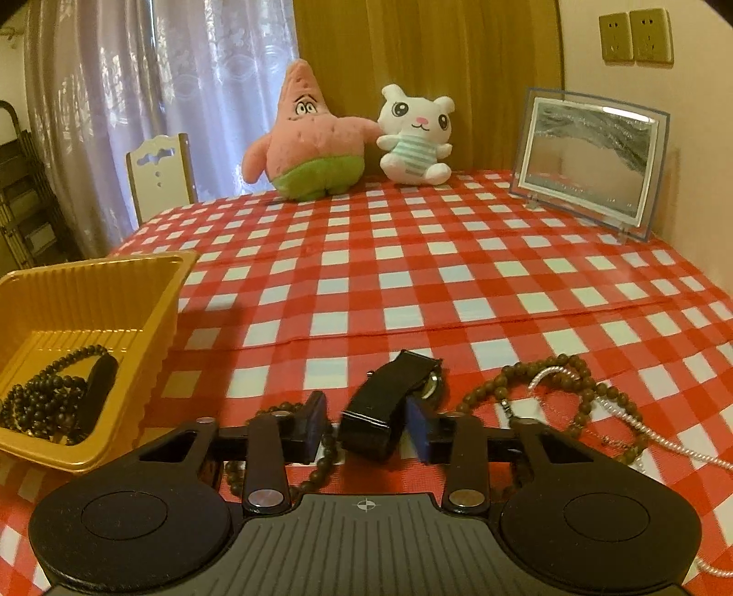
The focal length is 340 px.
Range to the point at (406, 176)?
About 50.4 cm
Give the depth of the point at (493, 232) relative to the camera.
About 36.2 cm
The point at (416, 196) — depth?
About 48.9 cm
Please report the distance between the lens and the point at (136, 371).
About 14.7 cm
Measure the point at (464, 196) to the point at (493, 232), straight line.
About 14.0 cm
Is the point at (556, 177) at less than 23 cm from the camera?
No
